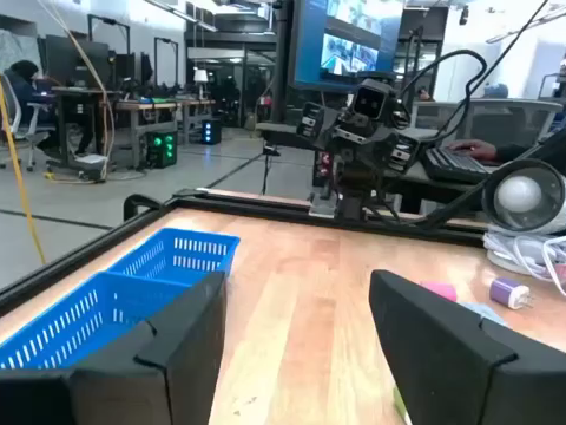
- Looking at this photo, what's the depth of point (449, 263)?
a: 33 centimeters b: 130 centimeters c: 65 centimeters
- c
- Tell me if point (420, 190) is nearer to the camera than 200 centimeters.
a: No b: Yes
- b
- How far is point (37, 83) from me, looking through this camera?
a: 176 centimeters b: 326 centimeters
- b
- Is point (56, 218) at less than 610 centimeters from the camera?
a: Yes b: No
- a
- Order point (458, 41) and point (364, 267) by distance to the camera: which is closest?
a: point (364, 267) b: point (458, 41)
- a
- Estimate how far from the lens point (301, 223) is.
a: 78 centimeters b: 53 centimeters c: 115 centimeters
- a
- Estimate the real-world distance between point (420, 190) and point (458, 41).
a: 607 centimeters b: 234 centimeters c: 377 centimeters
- c
